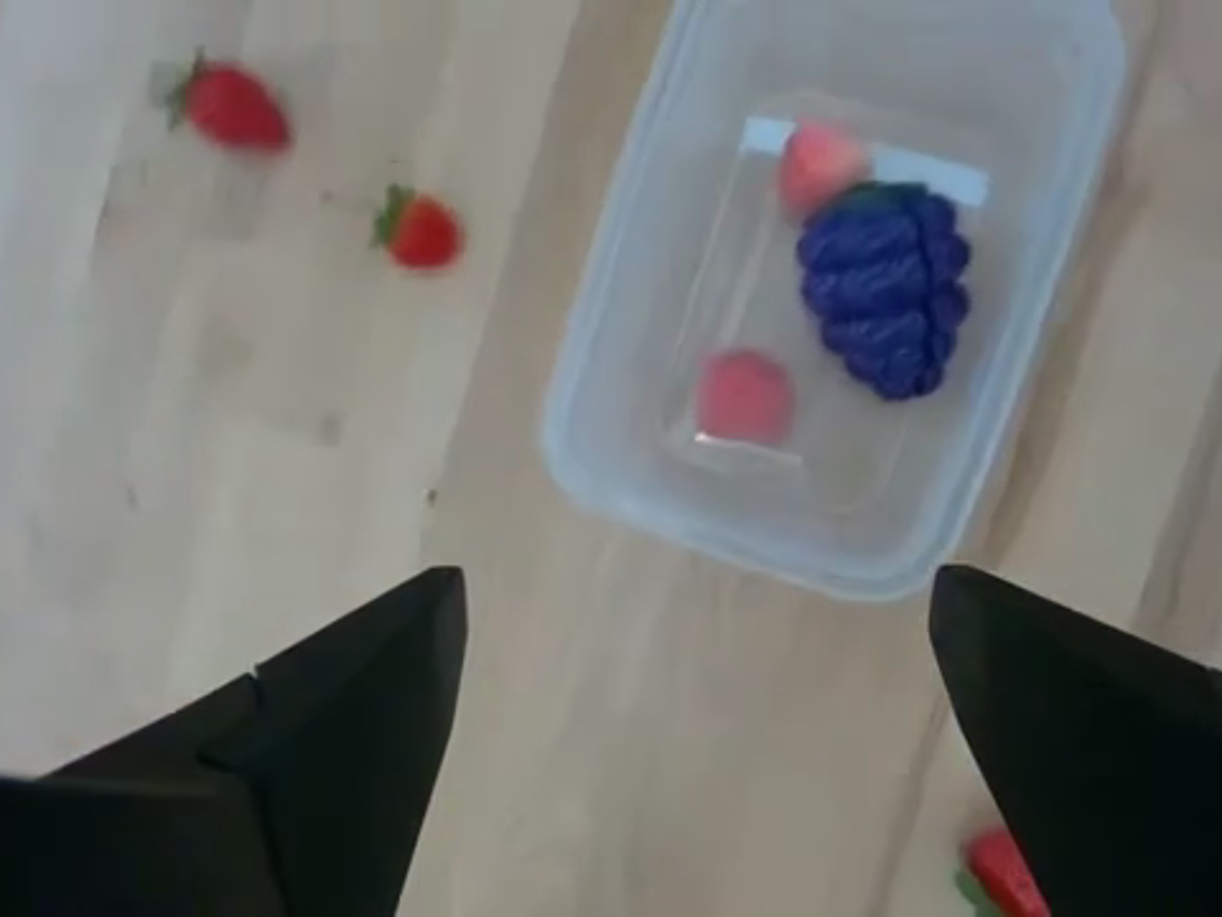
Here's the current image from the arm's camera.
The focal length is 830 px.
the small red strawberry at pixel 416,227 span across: 3.0 cm
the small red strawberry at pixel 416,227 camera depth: 29.9 cm
